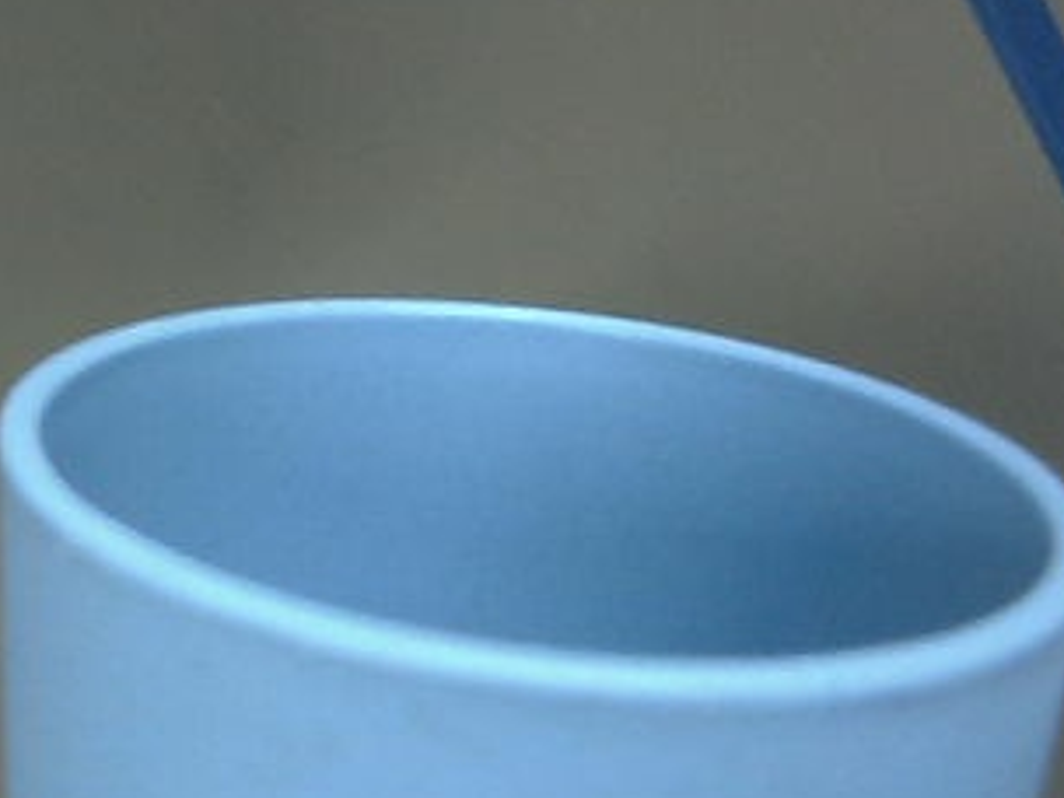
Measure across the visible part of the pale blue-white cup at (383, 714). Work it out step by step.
Real size ≈ 9.2 cm
Edge pixels: (8, 714), (1058, 714)
Apparent size = 1058 - 8 = 1050 px
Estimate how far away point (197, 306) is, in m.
0.237
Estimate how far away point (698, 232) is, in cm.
24.1
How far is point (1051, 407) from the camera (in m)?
0.250
